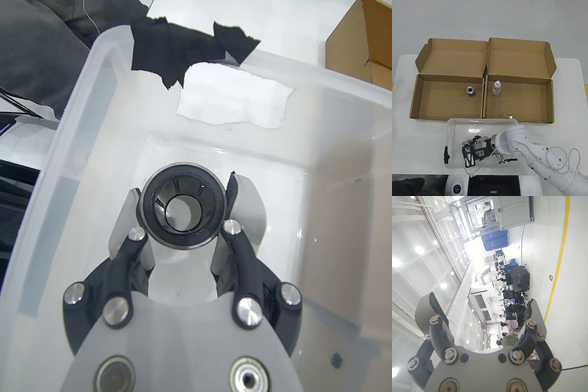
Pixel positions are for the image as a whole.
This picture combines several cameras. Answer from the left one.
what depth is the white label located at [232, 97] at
116 mm
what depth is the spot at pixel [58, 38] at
266 mm
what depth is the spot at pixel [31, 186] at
515 mm
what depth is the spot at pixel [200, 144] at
182 mm
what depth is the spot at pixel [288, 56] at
213 mm
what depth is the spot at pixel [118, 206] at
168 mm
